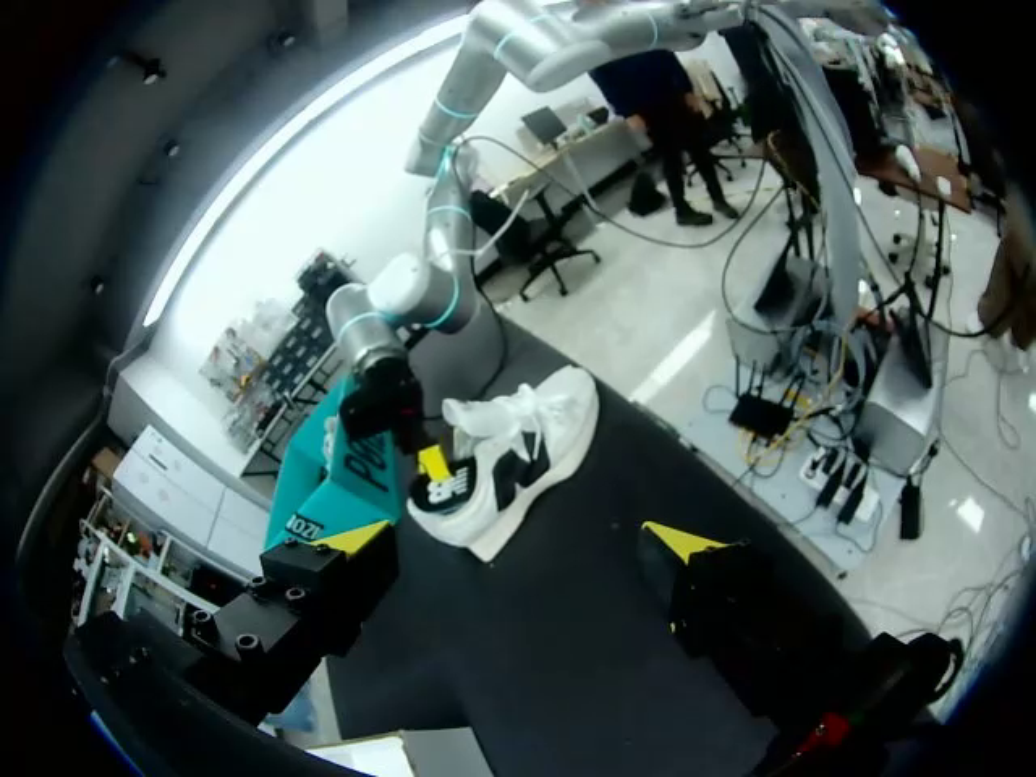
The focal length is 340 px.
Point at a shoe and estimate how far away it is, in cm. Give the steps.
Location: (526, 437)
Endpoints: (423, 529), (576, 367)
Size in the image = √((576 - 423)² + (529 - 367)²) = 223 px
True size ≈ 28.6 cm
Distance from the camera = focal length × true size / size in the image = 340 × 28.6 / 223 = 43.6 cm
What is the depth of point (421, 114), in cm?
230.1
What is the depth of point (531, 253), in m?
2.113
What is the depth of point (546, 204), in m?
1.992
